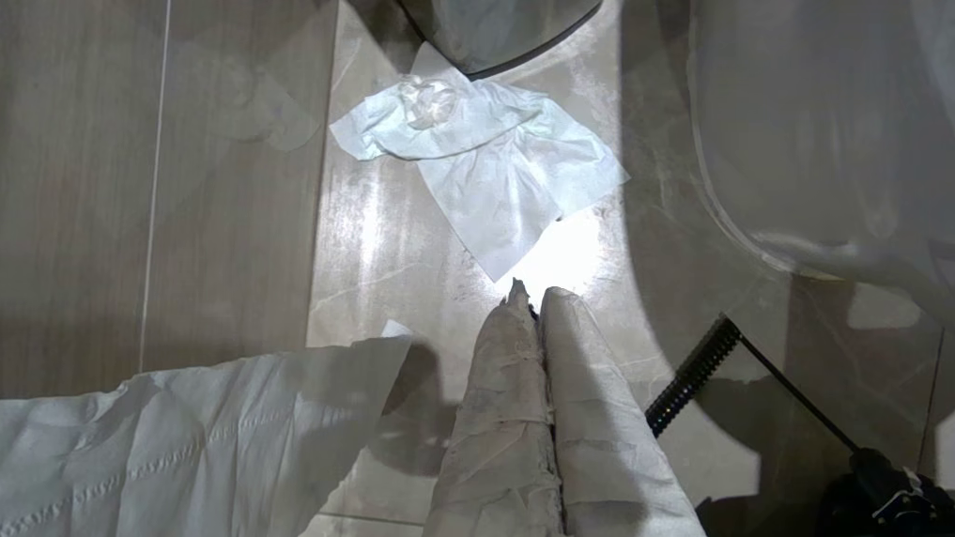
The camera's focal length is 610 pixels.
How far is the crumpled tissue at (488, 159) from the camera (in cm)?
56.6
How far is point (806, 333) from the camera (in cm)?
59.5
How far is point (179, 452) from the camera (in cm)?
16.0
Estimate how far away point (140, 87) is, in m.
0.289
